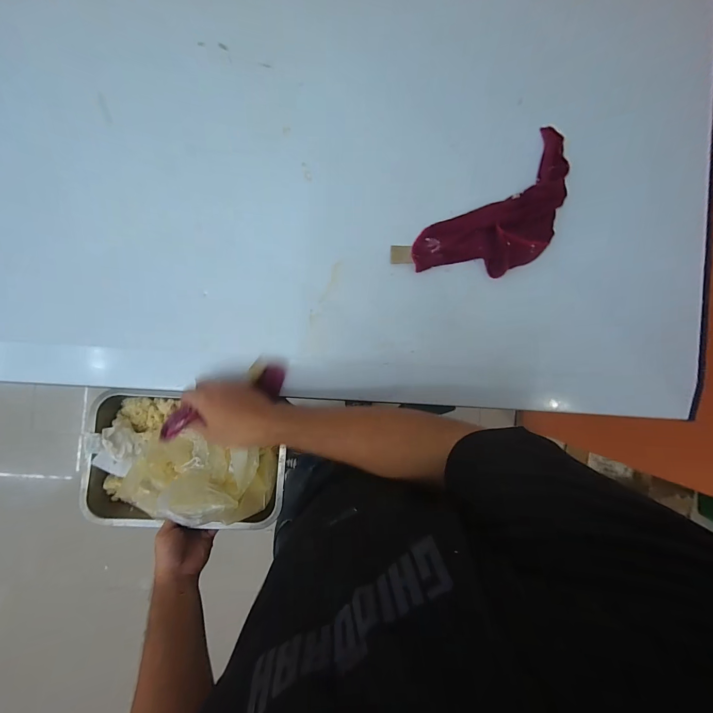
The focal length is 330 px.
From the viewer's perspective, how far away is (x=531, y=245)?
0.475 m

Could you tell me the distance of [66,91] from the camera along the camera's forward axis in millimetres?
461

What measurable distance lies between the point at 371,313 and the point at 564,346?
41.6 centimetres

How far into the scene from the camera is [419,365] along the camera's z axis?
49.3cm

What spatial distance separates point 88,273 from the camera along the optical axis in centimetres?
51.5

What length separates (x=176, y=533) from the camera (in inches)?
19.29

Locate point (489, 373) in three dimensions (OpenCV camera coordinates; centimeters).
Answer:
(18.4, 2.4, 45.0)

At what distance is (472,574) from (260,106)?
25.12 inches

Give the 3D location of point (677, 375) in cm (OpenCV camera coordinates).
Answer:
(52.6, 3.2, 53.3)

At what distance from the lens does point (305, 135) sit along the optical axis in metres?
0.475

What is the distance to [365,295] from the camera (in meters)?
0.498

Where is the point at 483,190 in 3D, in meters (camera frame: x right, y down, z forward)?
(0.185, -0.244, 0.476)

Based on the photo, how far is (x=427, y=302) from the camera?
0.484 metres

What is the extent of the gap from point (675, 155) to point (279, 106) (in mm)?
618

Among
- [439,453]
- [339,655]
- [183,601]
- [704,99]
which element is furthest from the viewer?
[704,99]

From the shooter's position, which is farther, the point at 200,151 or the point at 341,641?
the point at 200,151

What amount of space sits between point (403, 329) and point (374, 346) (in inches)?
2.04

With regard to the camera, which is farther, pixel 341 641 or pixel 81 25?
pixel 81 25

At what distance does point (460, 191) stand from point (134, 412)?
2.062ft

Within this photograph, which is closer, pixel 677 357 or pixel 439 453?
pixel 439 453

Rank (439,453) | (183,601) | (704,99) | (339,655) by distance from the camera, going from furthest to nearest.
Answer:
(704,99) → (183,601) → (439,453) → (339,655)

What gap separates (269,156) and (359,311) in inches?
10.44

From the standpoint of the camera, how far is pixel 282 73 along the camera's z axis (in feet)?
1.548
